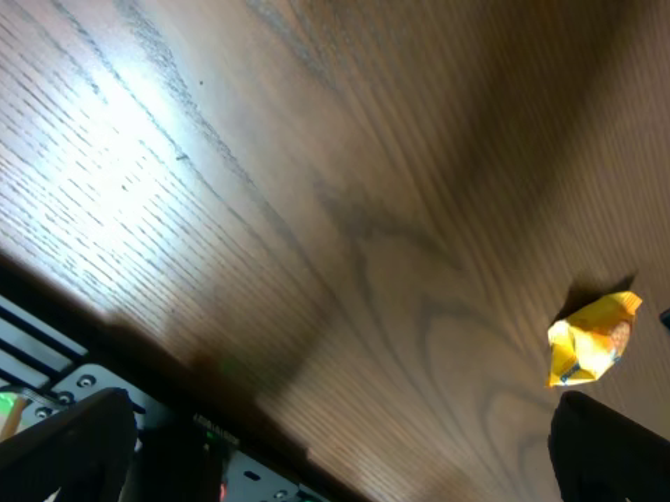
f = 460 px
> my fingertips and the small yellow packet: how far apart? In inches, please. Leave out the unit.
11.7
